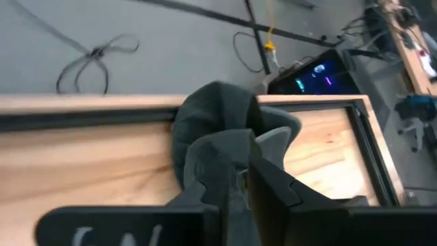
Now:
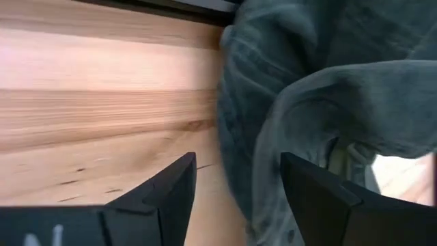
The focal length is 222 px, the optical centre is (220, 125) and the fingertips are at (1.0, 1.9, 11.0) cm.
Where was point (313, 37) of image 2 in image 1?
[214, 120]
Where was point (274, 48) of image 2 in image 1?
[195, 129]
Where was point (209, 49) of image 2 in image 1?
[165, 133]
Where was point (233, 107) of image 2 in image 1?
[178, 158]
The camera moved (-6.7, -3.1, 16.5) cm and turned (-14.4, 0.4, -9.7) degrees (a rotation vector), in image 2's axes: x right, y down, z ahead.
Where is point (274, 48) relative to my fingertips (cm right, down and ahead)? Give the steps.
In image 1: (195, 129)
Lens distortion: small
Corrected for the turn = (195, 129) rotated by (14.4, -0.4, 9.7) degrees = (197, 68)
Shift in x = 197 - 274 = -77 px
Pixels from centre = 197 - 220 = -23 px
Depth = (focal length * move right - pixels from centre * move ahead) / shift = (222 * (-6.7) - (-23) * 16.5) / (-77) = (-1487.4 - (-379.5)) / (-77) = -1107.9 / (-77) = 14.4 cm
Right of the camera = (x - centre x) * depth / focal length = (274 - 220) * 14.4 / 222 = 3.5 cm
Down from the camera = (y - centre y) * depth / focal length = (48 - 125) * 14.4 / 222 = -5.0 cm
From the fingertips = (right, down, depth) - fingertips = (3.5, -5.0, 14.4) - (1.0, 1.9, 11.0) = (2.5, -6.9, 3.4) cm
Is that point where the fingertips would close? no
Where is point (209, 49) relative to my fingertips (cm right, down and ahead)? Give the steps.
In image 1: (165, 133)
Lens distortion: small
Corrected for the turn = (165, 133) rotated by (14.4, -0.4, 9.7) degrees = (166, 67)
Shift in x = 166 - 209 = -43 px
Pixels from centre = 166 - 220 = -54 px
Depth = (focal length * move right - pixels from centre * move ahead) / shift = (222 * (-6.7) - (-54) * 16.5) / (-43) = (-1487.4 - (-891)) / (-43) = -596.4 / (-43) = 13.9 cm
Right of the camera = (x - centre x) * depth / focal length = (209 - 220) * 13.9 / 222 = -0.7 cm
Down from the camera = (y - centre y) * depth / focal length = (49 - 125) * 13.9 / 222 = -4.8 cm
From the fingertips = (right, down, depth) - fingertips = (-0.7, -4.8, 13.9) - (1.0, 1.9, 11.0) = (-1.7, -6.7, 2.9) cm
Is that point where the fingertips would close? no
